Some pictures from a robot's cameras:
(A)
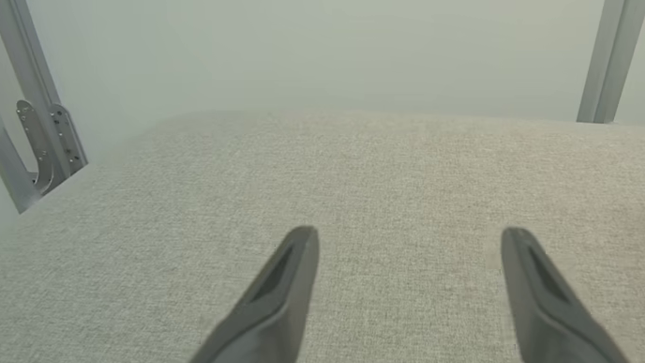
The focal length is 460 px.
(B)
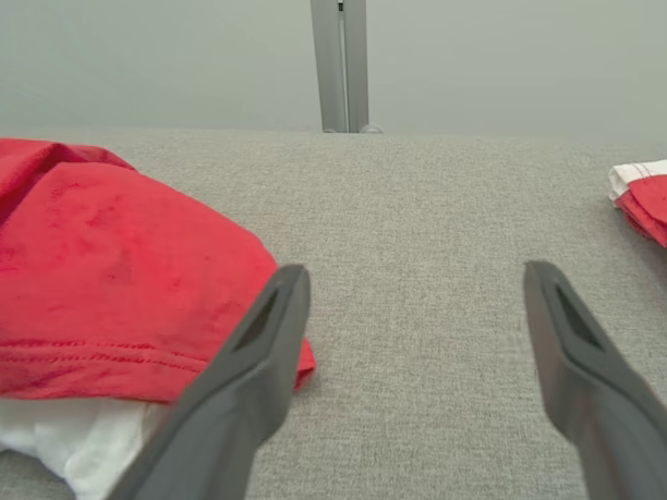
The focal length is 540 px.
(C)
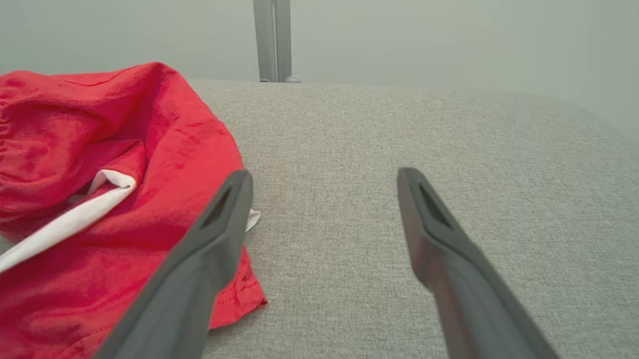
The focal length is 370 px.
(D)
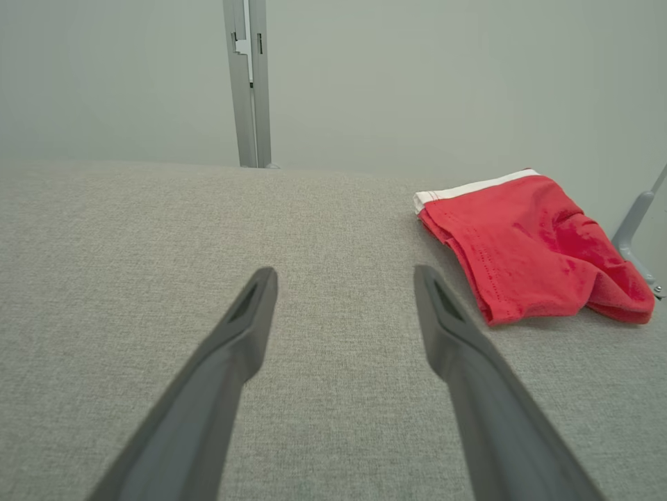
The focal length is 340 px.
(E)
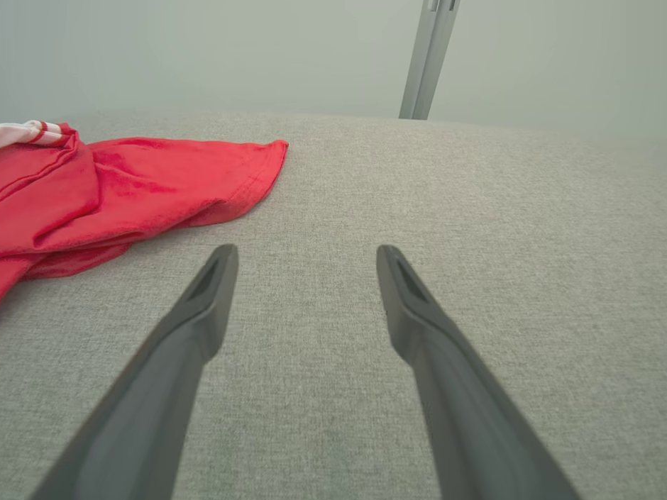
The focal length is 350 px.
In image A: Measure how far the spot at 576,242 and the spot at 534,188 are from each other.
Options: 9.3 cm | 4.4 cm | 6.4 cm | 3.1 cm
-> 6.4 cm
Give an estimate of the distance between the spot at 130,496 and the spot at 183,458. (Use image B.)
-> 0.7 cm
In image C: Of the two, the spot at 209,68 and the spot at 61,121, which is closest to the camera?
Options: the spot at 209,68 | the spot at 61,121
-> the spot at 61,121
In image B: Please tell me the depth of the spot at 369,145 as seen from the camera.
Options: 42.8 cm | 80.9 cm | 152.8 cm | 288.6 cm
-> 42.8 cm
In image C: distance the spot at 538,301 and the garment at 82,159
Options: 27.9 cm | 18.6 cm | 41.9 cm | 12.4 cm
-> 27.9 cm
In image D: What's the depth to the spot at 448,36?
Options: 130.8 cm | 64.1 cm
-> 64.1 cm
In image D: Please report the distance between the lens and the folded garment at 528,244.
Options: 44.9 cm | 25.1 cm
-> 25.1 cm
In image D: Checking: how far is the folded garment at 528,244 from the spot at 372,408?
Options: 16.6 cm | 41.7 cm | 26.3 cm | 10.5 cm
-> 16.6 cm
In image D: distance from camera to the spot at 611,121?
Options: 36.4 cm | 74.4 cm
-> 74.4 cm
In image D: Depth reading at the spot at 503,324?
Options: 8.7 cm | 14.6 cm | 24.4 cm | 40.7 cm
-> 24.4 cm
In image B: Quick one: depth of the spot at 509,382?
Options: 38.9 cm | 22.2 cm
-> 22.2 cm
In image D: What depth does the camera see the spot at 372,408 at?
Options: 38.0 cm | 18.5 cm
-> 18.5 cm
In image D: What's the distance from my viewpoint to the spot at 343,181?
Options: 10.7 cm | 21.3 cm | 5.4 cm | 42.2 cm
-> 42.2 cm
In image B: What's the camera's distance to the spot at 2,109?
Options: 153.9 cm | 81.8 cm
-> 81.8 cm
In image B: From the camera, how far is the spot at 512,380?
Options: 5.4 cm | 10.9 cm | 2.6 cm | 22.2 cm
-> 22.2 cm
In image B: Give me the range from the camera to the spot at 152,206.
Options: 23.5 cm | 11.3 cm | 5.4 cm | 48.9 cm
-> 23.5 cm
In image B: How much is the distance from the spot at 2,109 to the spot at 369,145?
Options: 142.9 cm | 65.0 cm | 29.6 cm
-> 65.0 cm
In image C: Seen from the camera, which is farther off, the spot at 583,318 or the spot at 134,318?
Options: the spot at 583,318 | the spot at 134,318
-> the spot at 583,318
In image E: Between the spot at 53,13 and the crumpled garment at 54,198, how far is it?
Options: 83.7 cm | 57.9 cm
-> 57.9 cm
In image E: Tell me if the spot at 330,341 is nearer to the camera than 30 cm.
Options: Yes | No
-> Yes
